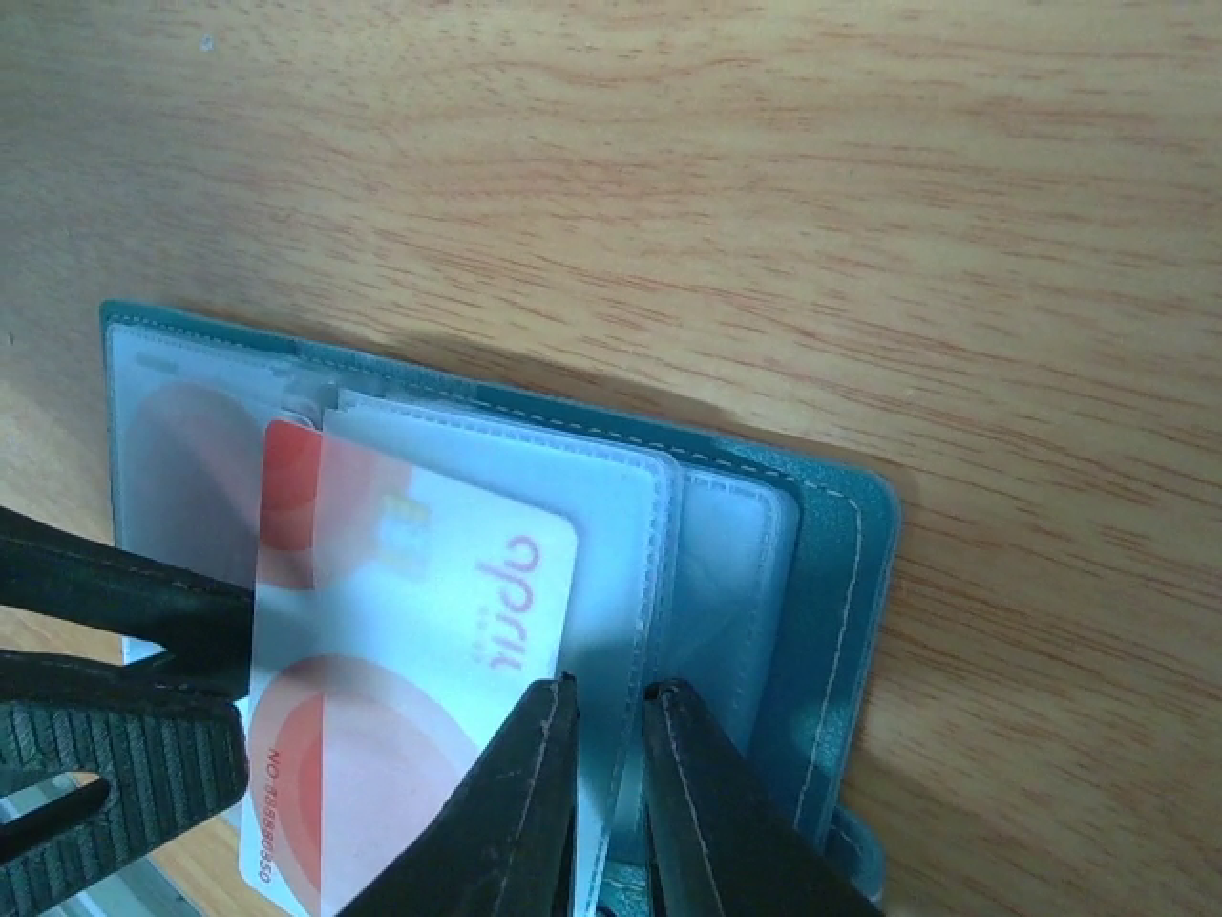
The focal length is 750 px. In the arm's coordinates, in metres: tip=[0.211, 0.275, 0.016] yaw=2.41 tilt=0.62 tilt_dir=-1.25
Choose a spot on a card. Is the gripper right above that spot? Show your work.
Card: pixel (413, 587)
Where the gripper would land: (610, 719)
Gap right in the image ≈ -0.028 m
Gap up in the image ≈ 0.014 m
Image right, in the arm's axes = (cos(yaw), sin(yaw)) = (cos(2.41), sin(2.41)) = (-0.744, 0.668)
Image up, in the arm's axes = (-sin(yaw), cos(yaw)) = (-0.668, -0.744)
Move = gap right × image right + gap up × image up = -0.028 × (-0.744, 0.668) + 0.014 × (-0.668, -0.744) = (0.011, -0.029) m
Goal = tip + move = (0.211, 0.275) + (0.011, -0.029) = (0.222, 0.246) m
Distance to move = √(0.011² + (-0.029)²) = 0.031 m
Lined up (within 0.02 m)? 0.031 ≥ 0.02, so no
